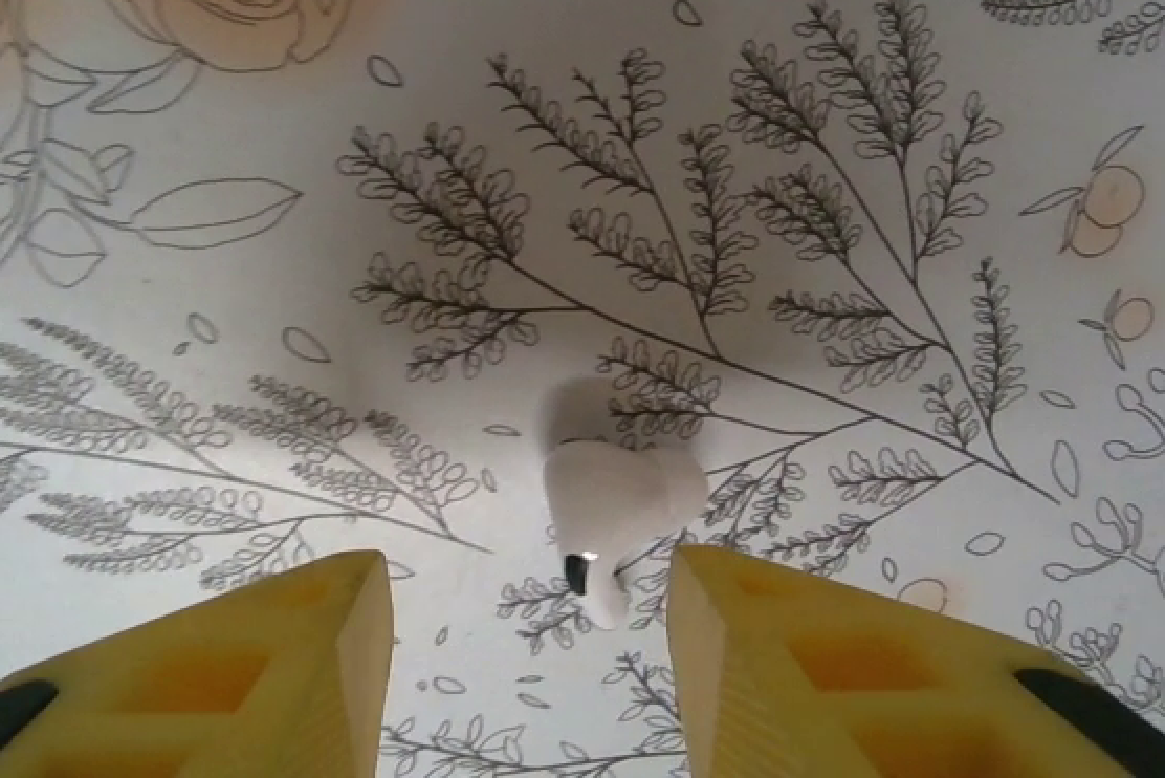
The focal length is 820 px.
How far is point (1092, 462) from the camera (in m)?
0.129
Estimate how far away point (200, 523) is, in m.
0.114
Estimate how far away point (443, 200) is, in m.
0.104
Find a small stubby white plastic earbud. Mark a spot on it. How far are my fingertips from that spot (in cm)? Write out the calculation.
Where the fingertips would meet: pixel (531, 586), depth ≈ 9.3 cm
Small stubby white plastic earbud: pixel (614, 495), depth ≈ 11.1 cm
Forward = object depth - fingertip depth = 11.1 - 9.3 = 1.8 cm
Right of the fingertips ≈ 1.2 cm
Down from the fingertips ≈ -0.5 cm
Straight-line distance = sqrt(forward^2 + right^2 + down^2) = sqrt(1.8^2 + 1.2^2 + (-0.5)^2) = 2.2 cm
